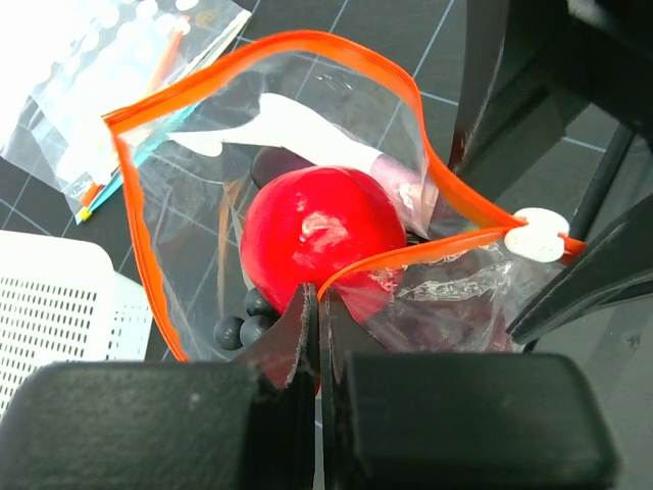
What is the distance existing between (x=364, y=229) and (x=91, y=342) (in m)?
0.275

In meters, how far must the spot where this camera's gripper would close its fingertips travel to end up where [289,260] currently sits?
0.018

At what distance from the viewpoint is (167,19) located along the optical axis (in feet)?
1.639

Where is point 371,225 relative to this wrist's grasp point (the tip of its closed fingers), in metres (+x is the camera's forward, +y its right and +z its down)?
(0.011, 0.021, -0.027)

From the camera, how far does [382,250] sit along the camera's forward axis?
160 millimetres

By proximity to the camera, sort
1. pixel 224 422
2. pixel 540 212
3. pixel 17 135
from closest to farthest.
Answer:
pixel 224 422 < pixel 540 212 < pixel 17 135

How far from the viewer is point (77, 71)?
20.93 inches

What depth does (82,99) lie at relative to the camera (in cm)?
51.9

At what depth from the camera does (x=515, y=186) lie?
339 millimetres

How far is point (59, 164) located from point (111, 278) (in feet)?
0.923

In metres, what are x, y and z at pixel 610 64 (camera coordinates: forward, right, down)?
(0.120, 0.086, -0.055)

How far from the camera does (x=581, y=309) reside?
0.130m

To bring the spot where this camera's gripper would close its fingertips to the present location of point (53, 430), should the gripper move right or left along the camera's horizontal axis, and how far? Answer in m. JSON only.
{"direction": "left", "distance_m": 0.018}

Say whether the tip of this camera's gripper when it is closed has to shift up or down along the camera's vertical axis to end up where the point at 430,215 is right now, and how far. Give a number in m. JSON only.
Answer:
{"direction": "up", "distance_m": 0.030}

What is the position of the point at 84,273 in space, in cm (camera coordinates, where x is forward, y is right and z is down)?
(42.1, -25.8, 2.7)

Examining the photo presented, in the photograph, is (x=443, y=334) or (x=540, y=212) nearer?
(x=540, y=212)

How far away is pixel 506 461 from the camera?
0.029 metres

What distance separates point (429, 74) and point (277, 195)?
0.287 m

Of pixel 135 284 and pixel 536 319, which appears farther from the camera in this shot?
pixel 135 284

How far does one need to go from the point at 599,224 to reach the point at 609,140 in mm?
71

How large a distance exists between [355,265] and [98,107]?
516 mm

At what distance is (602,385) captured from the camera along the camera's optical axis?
29.2cm

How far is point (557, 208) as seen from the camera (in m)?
0.326

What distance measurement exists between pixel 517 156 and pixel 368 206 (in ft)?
0.195

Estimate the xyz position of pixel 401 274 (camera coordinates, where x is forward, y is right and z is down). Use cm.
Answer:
(14.5, 2.7, 1.0)

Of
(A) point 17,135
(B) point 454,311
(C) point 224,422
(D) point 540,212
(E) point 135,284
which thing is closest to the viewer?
(C) point 224,422
